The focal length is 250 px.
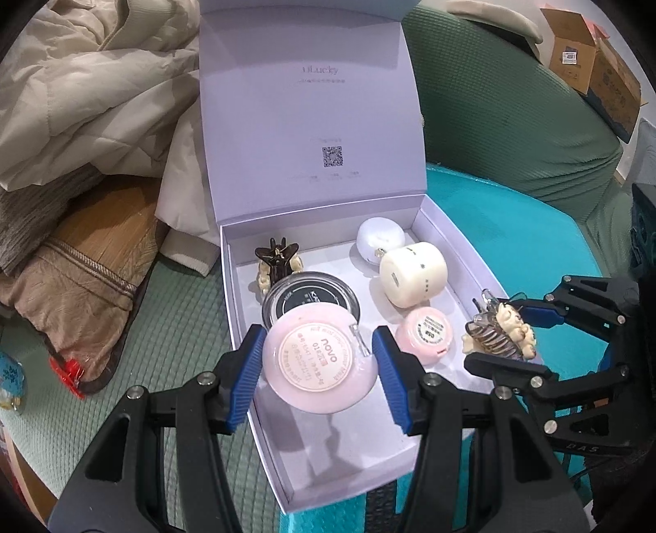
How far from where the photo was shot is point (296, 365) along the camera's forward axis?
102mm

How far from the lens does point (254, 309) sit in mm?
216

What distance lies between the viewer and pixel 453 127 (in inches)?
15.16

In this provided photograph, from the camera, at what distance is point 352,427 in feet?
0.524

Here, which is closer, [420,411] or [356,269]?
[420,411]

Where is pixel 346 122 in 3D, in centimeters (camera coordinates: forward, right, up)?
(20.7, 2.5, 13.0)

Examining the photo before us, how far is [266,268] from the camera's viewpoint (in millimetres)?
220

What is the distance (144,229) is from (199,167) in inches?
3.73

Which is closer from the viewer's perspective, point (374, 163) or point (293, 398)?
point (293, 398)

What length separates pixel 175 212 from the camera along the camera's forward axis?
0.676 ft

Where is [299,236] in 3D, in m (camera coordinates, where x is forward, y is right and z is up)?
(0.245, -0.020, 0.026)

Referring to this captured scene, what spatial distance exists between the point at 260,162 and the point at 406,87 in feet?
0.582

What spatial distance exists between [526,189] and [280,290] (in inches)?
24.71

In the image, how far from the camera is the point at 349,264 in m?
0.255

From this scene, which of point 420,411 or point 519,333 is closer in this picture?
point 420,411

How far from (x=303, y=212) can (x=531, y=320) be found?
0.679 ft

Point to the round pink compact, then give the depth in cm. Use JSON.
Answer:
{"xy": [318, 363], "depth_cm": 10.3}

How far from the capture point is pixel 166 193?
202 millimetres

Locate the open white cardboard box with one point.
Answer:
(254, 414)
